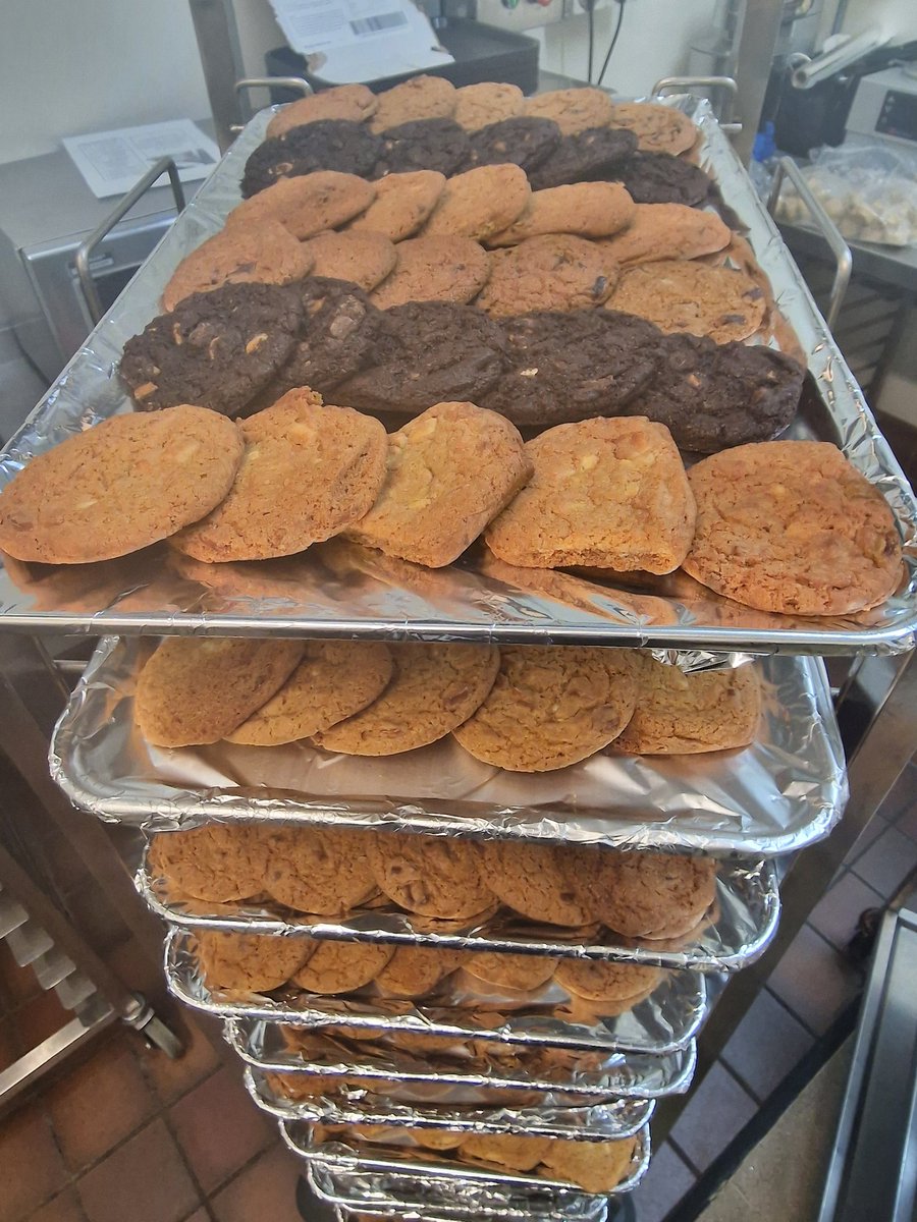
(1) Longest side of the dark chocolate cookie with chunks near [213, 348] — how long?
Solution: I'd put the dark chocolate cookie with chunks near [213, 348] at 10.5 cm.
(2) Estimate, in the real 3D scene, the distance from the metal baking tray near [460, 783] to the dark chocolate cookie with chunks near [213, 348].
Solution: The distance is about 27.2 cm.
